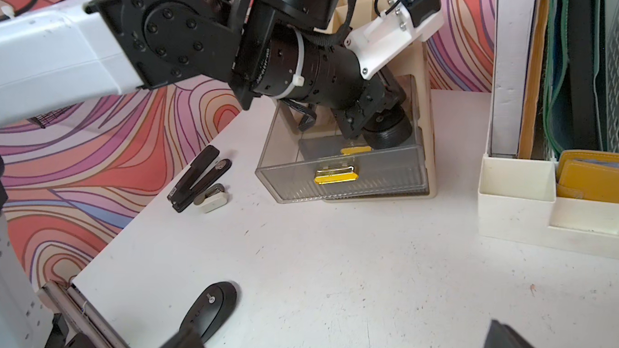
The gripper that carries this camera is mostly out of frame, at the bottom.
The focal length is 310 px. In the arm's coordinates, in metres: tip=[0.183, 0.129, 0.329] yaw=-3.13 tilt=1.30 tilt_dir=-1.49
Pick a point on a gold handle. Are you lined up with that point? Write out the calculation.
Gold handle: at (336, 176)
Spot straight below the gripper: below the picture
Error right in the picture ≈ -0.048 m
Error up in the picture ≈ 0.205 m
Picture right, in the arm's axes = (cos(yaw), sin(yaw)) = (cos(-3.13), sin(-3.13)) = (-1.000, -0.012)
Picture up, in the arm's axes = (-sin(yaw), cos(yaw)) = (0.012, -1.000)
Move = error right · picture right + error up · picture up = -0.048 · (-1.000, -0.012) + 0.205 · (0.012, -1.000) = (0.050, -0.204) m
Goal = tip + move = (0.183, 0.129) + (0.050, -0.204) = (0.233, -0.075) m
Length of the move = √(0.050² + (-0.204)²) = 0.210 m
Lined up (within 0.02 m)? 0.210 ≥ 0.02, so no
